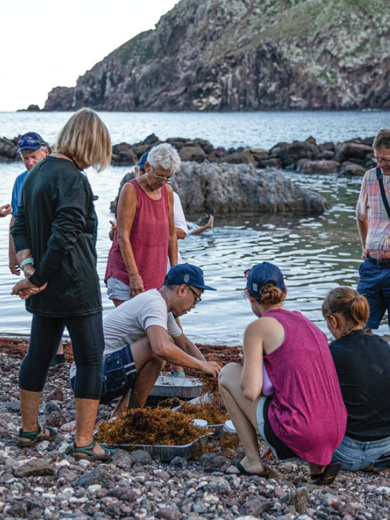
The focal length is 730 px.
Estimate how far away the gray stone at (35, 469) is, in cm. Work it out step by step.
Edges: (14, 470), (55, 467)
Physical size ~ 23.1 cm
Size in pixels = sqrt((55 - 14)**2 + (470 - 467)**2) = 41 px
Distance = focal length * physical size / size in pixels = 730 * 23.1 / 41 = 411.3 cm
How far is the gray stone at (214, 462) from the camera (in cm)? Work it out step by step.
Edges: (198, 462), (229, 462)
Physical size ~ 20.2 cm
Size in pixels = 229 - 198 = 31 px
Distance = focal length * physical size / size in pixels = 730 * 20.2 / 31 = 475.7 cm
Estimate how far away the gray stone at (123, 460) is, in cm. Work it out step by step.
Edges: (112, 455), (133, 463)
Physical size ~ 14.1 cm
Size in pixels = sqrt((133 - 112)**2 + (463 - 455)**2) = 22 px
Distance = focal length * physical size / size in pixels = 730 * 14.1 / 22 = 467.9 cm
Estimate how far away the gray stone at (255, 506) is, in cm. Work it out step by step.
Edges: (240, 506), (271, 506)
Physical size ~ 16.4 cm
Size in pixels = 271 - 240 = 31 px
Distance = focal length * physical size / size in pixels = 730 * 16.4 / 31 = 386.2 cm
